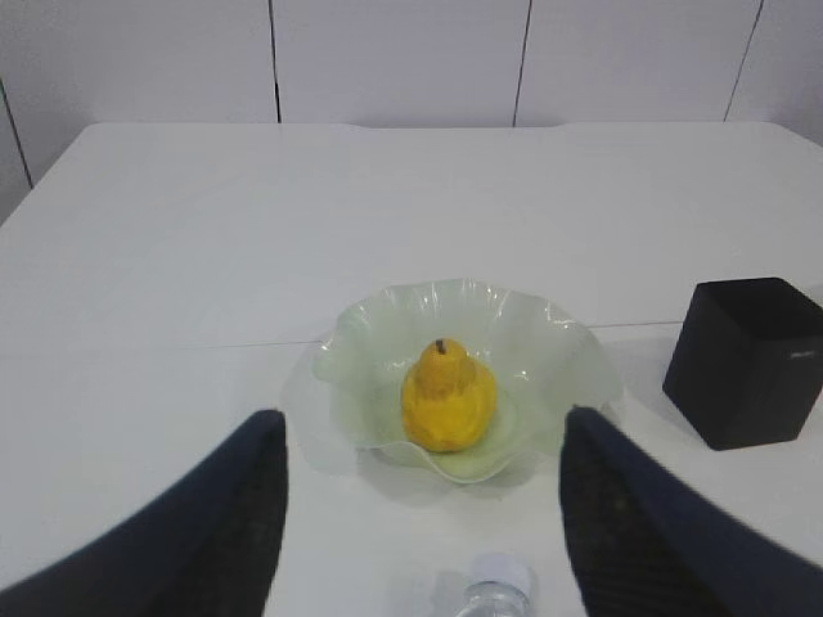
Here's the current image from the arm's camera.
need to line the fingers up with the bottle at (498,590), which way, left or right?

Right, I think.

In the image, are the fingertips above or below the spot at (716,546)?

In the image, the fingertips are above the spot at (716,546).

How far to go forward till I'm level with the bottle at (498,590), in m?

Something like 0.146 m.

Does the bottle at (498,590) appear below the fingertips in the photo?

Yes.

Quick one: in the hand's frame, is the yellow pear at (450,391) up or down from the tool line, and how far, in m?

Go 0.143 m down.

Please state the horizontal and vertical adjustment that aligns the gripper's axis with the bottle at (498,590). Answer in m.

Move the gripper 0.041 m right and 0.188 m down.

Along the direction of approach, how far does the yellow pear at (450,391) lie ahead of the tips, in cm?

Roughly 26.6 cm.

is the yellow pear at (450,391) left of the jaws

No.

